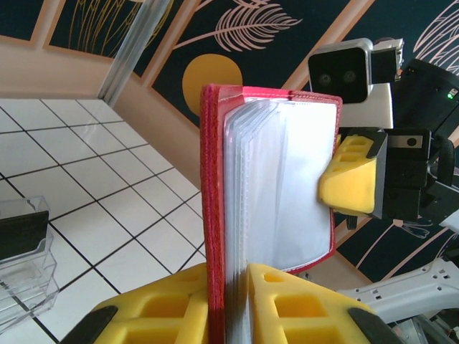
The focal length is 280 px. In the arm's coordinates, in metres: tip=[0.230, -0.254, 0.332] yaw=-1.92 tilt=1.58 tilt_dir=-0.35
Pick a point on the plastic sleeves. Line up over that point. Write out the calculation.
Plastic sleeves: at (282, 186)
Going straight down, the gripper lands: below the image
Offset right in the image ≈ 0.017 m
Offset up in the image ≈ 0.054 m
Image right, in the arm's axes = (cos(yaw), sin(yaw)) = (cos(-1.92), sin(-1.92)) = (-0.342, -0.940)
Image up, in the arm's axes = (-sin(yaw), cos(yaw)) = (0.940, -0.342)
Move = offset right × image right + offset up × image up = 0.017 × (-0.342, -0.940) + 0.054 × (0.940, -0.342) = (0.045, -0.034) m
Target = tip + move = (0.230, -0.254) + (0.045, -0.034) = (0.275, -0.288) m
Distance to move = √(0.045² + (-0.034)²) = 0.056 m
Lined up before moving (within 0.02 m)? 0.056 ≥ 0.02, so no
